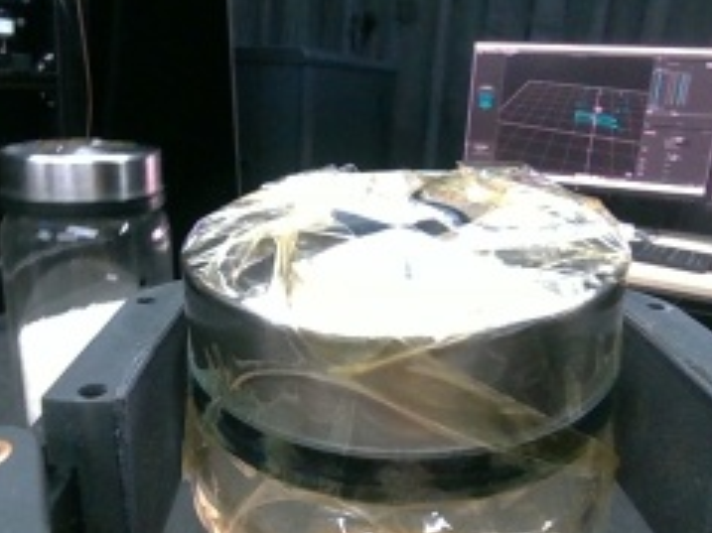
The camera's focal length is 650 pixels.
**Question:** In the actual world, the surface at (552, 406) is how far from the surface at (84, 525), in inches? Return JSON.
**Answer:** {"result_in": 2.1}

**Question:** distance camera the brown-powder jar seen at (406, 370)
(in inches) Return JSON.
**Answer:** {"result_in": 2.5}

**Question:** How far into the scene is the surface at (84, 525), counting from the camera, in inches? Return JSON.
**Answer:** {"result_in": 2.8}

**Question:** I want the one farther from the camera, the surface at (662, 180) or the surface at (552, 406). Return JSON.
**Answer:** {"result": "surface at (662, 180)"}

